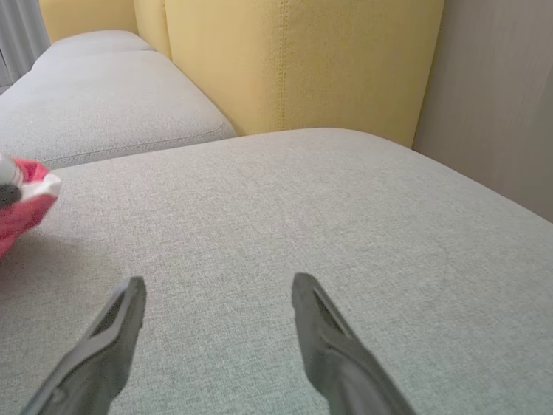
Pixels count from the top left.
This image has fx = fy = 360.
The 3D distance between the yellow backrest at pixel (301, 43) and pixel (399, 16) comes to 0.162 m.
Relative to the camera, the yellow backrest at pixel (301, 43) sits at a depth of 0.609 m.
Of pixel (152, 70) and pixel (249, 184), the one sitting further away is pixel (152, 70).
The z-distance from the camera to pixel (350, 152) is 0.441 m.
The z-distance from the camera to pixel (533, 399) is 0.178 m.
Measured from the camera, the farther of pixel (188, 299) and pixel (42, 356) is pixel (188, 299).
